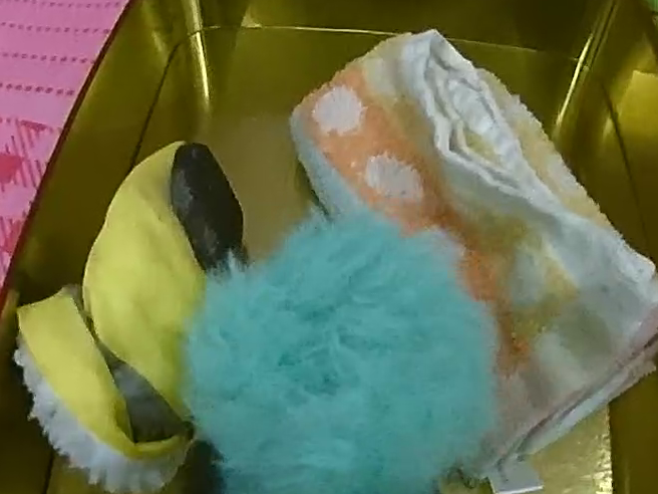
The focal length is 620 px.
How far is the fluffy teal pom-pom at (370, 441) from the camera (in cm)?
11.3
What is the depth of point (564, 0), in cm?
20.4
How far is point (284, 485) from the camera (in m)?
0.10
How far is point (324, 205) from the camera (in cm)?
18.0
